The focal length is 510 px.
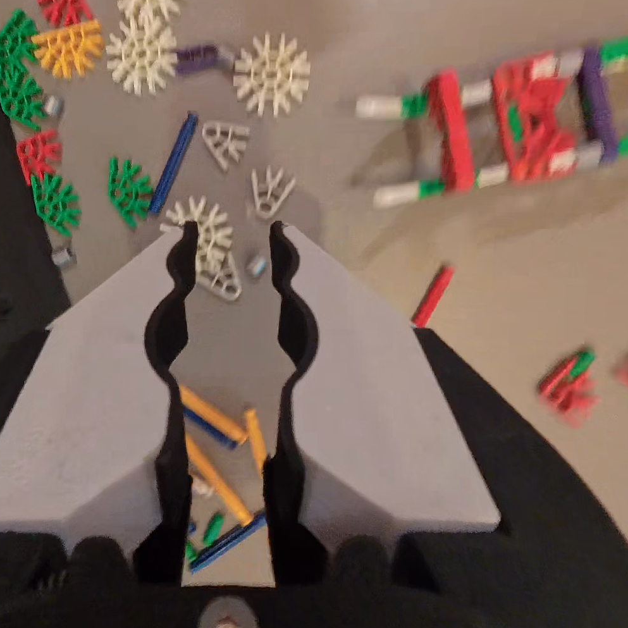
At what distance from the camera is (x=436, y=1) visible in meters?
0.243

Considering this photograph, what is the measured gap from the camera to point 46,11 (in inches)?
9.25

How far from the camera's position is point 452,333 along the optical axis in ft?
0.876

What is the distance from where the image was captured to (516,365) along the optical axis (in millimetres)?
269

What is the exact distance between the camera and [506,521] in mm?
70

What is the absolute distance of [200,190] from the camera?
25.5cm
